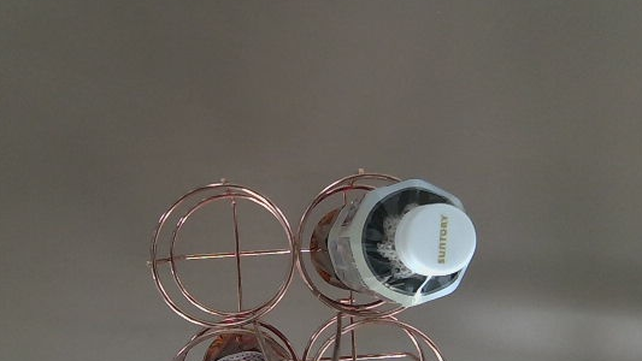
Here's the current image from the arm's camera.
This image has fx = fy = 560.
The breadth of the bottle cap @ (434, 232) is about 0.036 meters.
